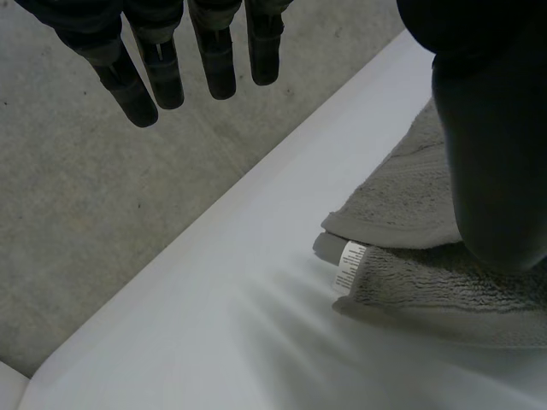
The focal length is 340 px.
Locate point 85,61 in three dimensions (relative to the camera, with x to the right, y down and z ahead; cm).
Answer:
(-34.4, -26.7, 60.6)

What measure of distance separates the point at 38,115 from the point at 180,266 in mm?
369

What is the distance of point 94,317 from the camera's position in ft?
2.105

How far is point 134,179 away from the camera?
66.5 centimetres

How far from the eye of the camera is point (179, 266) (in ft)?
1.819

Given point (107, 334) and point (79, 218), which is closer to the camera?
point (107, 334)

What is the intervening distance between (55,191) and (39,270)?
14.8 centimetres

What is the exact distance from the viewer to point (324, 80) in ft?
2.700

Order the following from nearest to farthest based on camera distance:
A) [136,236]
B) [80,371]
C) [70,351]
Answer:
1. [80,371]
2. [70,351]
3. [136,236]

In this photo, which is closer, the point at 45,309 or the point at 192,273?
the point at 192,273

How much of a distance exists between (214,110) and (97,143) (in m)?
0.242

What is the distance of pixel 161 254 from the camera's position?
0.678 meters

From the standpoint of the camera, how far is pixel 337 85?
838 mm

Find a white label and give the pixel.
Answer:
(349, 266)

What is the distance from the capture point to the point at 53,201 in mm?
610

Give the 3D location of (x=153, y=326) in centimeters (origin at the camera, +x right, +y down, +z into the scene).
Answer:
(-15.9, 15.7, 43.9)

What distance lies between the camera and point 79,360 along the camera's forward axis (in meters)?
0.510

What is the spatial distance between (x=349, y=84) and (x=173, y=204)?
1.645 ft
